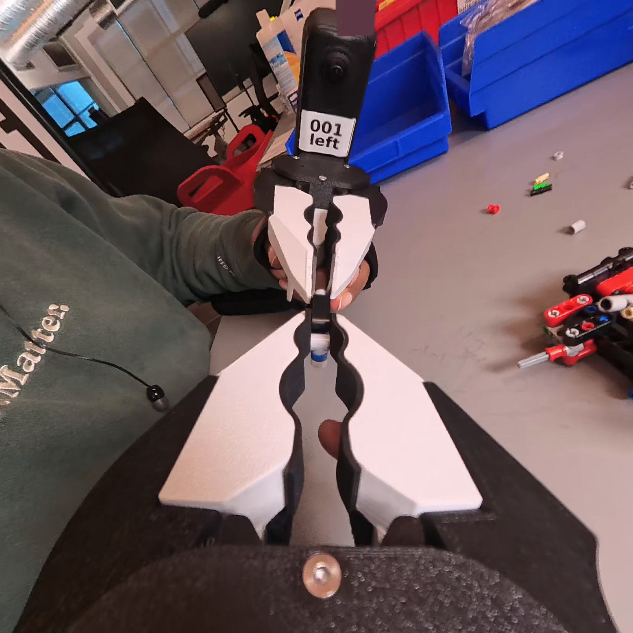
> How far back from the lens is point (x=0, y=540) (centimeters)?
16.8
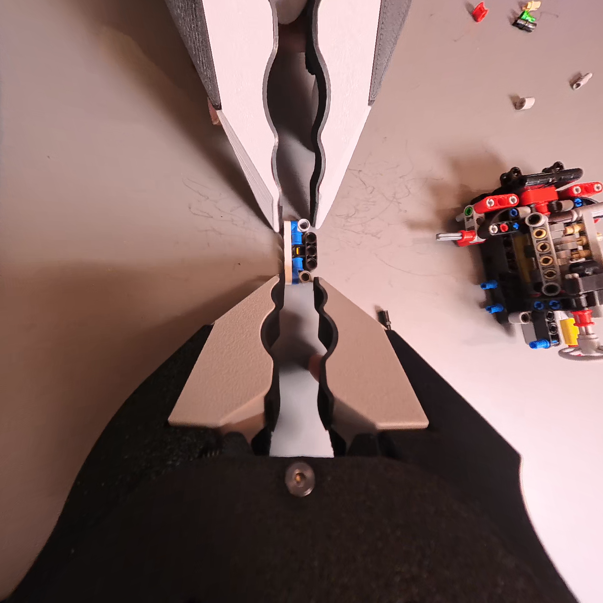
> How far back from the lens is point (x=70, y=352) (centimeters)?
13.6
